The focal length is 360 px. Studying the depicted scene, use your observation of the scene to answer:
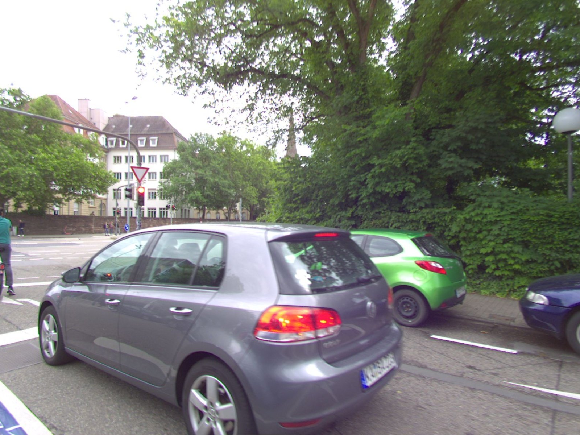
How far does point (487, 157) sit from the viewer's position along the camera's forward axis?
9258 millimetres

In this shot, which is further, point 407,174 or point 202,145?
point 202,145

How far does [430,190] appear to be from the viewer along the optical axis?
9.37 metres

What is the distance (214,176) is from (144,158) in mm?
15558

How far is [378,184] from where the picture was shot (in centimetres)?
965

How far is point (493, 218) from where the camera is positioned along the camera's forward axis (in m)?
7.95

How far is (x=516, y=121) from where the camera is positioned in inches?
439

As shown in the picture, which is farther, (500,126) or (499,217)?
(500,126)

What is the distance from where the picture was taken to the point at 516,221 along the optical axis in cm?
781

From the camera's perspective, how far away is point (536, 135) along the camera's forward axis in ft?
32.7

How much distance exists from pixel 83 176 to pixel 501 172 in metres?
46.3

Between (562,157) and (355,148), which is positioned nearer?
(355,148)

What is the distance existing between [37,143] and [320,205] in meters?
38.4

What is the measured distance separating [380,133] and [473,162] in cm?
227

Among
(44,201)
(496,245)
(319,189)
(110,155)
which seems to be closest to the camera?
(496,245)

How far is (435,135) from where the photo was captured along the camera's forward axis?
998cm

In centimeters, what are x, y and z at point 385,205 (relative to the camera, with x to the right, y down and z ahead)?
(254, -31, 988)

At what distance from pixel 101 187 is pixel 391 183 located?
40.1m

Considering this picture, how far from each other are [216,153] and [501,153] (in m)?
57.0

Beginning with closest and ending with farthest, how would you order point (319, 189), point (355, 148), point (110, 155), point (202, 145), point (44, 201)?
point (355, 148)
point (319, 189)
point (44, 201)
point (202, 145)
point (110, 155)

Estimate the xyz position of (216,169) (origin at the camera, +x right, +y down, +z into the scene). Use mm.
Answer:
(-12176, -7668, 58740)

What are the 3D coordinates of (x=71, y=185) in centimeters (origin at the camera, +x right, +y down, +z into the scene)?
(-2467, -357, 3959)

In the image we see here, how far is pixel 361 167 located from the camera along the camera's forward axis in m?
11.7
